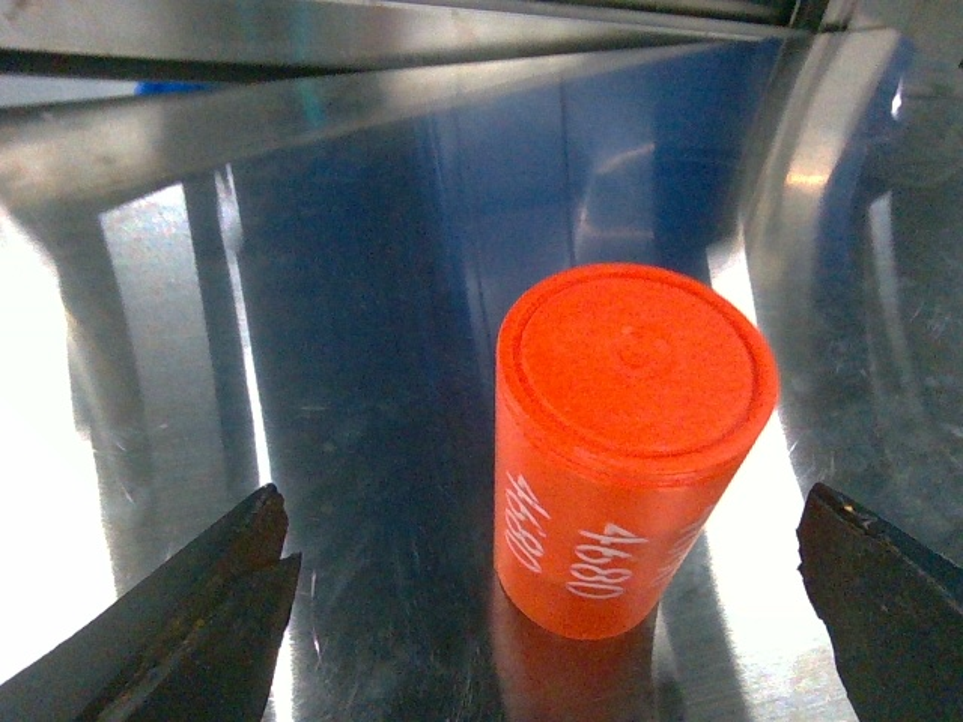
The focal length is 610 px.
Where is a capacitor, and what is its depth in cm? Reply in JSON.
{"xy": [632, 452], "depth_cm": 9.2}
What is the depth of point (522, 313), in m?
0.111
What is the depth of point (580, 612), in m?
0.134
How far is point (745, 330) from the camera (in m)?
0.107
